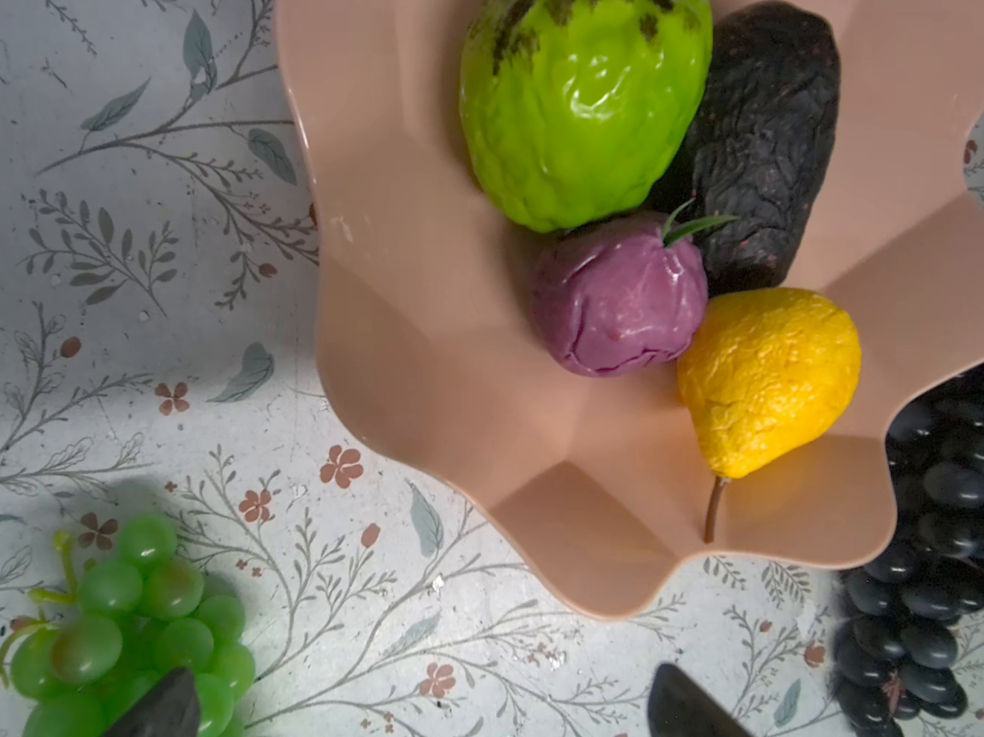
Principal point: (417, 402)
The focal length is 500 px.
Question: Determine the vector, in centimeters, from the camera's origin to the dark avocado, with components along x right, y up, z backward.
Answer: [10.8, 7.6, -16.1]

